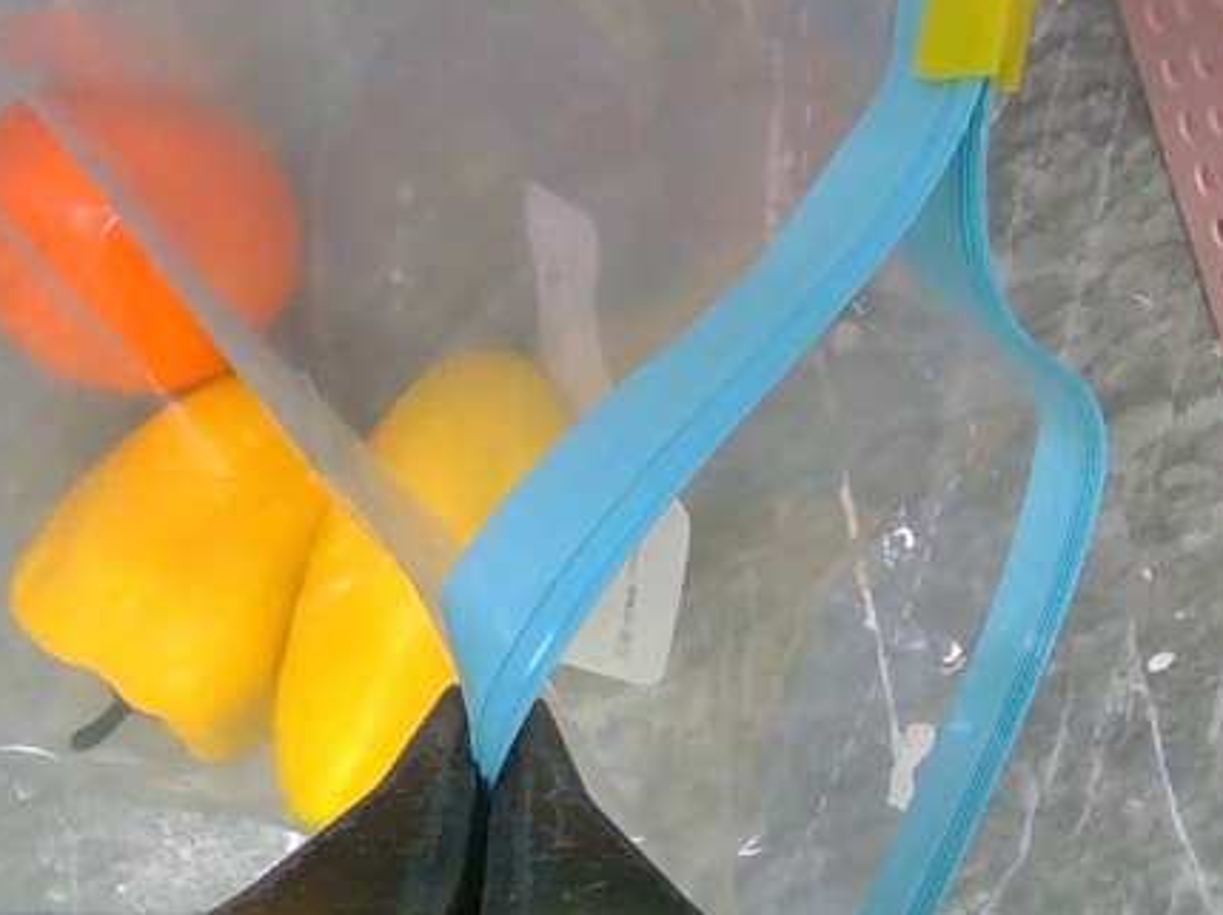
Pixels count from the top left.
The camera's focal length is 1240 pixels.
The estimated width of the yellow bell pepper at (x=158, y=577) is 5.8 centimetres.
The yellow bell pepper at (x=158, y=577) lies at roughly 28.1 centimetres from the camera.
